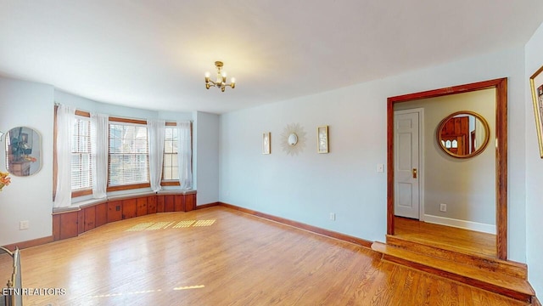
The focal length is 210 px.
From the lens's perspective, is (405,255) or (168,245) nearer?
(405,255)

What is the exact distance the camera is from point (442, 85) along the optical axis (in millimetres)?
2625

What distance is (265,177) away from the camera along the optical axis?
187 inches

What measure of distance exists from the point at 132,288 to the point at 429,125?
16.5 feet

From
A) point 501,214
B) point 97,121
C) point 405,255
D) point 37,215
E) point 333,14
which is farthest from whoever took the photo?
point 97,121

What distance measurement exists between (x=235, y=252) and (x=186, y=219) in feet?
6.62

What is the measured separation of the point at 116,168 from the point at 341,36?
5.15 m

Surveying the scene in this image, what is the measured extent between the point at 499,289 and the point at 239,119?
4949mm

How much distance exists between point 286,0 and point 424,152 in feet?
12.5

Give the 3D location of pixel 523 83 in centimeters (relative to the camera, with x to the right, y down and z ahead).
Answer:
(257, -70, 217)

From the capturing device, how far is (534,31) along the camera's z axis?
190 centimetres

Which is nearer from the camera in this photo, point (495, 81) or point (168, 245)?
point (495, 81)

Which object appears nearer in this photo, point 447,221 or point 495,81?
point 495,81

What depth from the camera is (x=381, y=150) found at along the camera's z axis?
309cm

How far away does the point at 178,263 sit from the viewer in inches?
107

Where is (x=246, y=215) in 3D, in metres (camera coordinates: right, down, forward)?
(-0.58, 1.44, 4.91)

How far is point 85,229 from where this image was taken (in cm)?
384

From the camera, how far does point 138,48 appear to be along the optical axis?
86.2 inches

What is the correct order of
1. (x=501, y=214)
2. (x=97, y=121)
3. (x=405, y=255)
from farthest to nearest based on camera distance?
(x=97, y=121) > (x=405, y=255) > (x=501, y=214)

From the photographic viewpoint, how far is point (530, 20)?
1.76 meters

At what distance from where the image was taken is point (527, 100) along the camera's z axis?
6.91ft

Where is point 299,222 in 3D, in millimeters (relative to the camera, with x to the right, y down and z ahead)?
(528, 1325, 4078)

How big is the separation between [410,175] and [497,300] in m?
2.33
